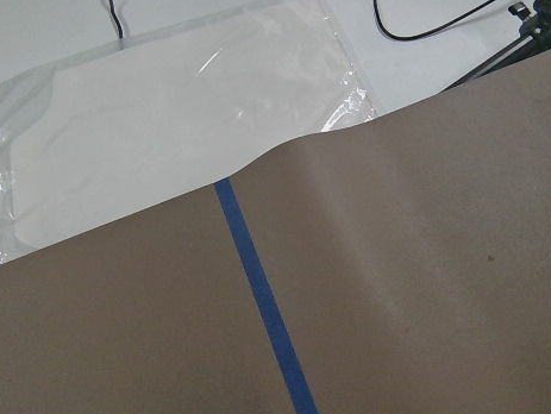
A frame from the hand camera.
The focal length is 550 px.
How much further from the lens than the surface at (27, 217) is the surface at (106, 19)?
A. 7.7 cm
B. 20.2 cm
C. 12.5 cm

C

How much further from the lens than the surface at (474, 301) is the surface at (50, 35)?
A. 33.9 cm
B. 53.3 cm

A

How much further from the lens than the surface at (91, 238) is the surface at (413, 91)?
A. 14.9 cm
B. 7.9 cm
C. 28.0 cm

A

